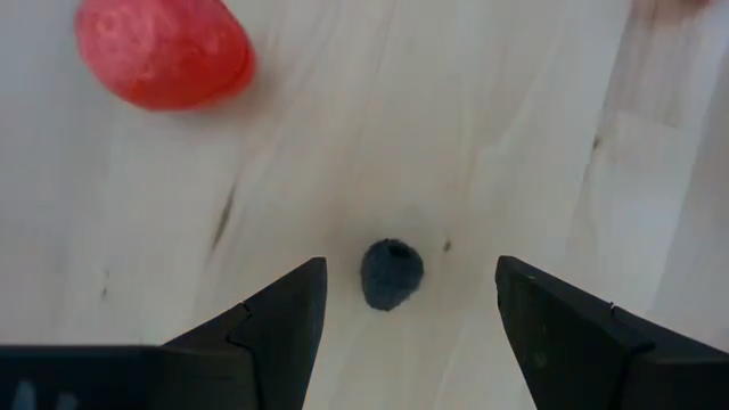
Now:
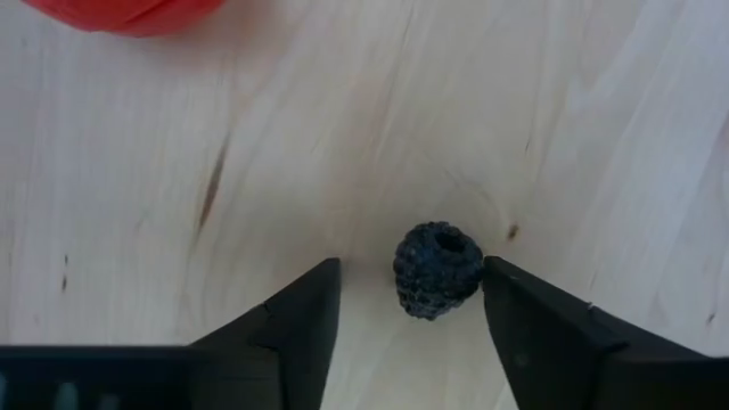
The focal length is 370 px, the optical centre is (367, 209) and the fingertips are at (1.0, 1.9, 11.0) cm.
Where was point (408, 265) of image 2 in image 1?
[368, 268]
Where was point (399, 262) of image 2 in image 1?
[362, 267]
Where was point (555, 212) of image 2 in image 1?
[476, 231]
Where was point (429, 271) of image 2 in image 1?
[383, 272]
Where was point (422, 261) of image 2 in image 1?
[377, 265]
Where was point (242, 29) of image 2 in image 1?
[252, 101]
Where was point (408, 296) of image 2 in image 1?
[369, 292]
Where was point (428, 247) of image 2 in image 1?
[382, 255]
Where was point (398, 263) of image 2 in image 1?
[362, 268]
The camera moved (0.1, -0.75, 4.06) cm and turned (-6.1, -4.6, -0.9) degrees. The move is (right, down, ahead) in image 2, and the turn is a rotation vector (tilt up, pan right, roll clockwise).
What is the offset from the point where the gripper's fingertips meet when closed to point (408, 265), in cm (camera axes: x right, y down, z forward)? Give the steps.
In image 1: (368, 268)
Lens distortion: small
Without the rotation = (368, 268) rotated by (6.1, 4.6, 0.9) degrees = (397, 228)
Disparity in y = 228 - 265 = -37 px
Pixels from centre = 228 - 209 = 19 px
Depth = (focal length × move down - pixels from centre × move ahead) / disparity = (370 × (-0.75) - 19 × 4.06) / (-37) = (-277.5 - 77.14) / (-37) = -354.64 / (-37) = 9.6 cm
Right of the camera = (x - centre x) × depth / focal length = (408 - 367) × 9.6 / 370 = 1.1 cm
Down from the camera = (y - centre y) × depth / focal length = (265 - 209) × 9.6 / 370 = 1.5 cm
Offset = (right, down, depth) - fingertips = (1.1, 1.5, 9.6) - (1.0, 1.9, 11.0) = (0.1, -0.4, -1.4) cm
If I closed now, would that point be between the fingertips? yes
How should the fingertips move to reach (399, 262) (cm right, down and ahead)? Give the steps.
In image 1: (362, 267)
Lens distortion: small
Without the rotation = (362, 267) rotated by (6.1, 4.6, 0.9) degrees = (391, 227)
Disparity in y = 227 - 262 = -35 px
Pixels from centre = 227 - 209 = 18 px
Depth = (focal length × move down - pixels from centre × move ahead) / disparity = (370 × (-0.75) - 18 × 4.06) / (-35) = (-277.5 - 73.08) / (-35) = -350.58 / (-35) = 10.0 cm
Right of the camera = (x - centre x) × depth / focal length = (399 - 367) × 10.0 / 370 = 0.9 cm
Down from the camera = (y - centre y) × depth / focal length = (262 - 209) × 10.0 / 370 = 1.4 cm
Offset = (right, down, depth) - fingertips = (0.9, 1.4, 10.0) - (1.0, 1.9, 11.0) = (-0.1, -0.5, -1.0) cm
If I closed now, would that point be between the fingertips? yes
